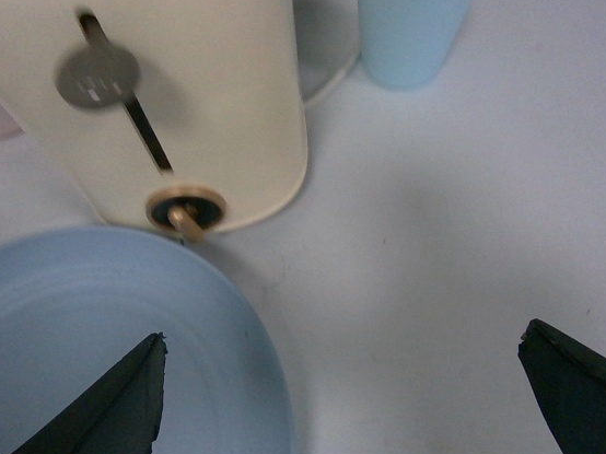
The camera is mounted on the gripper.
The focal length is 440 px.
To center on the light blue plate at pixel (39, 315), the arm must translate left.
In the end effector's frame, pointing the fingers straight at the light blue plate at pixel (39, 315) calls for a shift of 0.154 metres left and 0.096 metres down.
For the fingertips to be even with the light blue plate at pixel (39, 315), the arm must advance 0.120 metres.
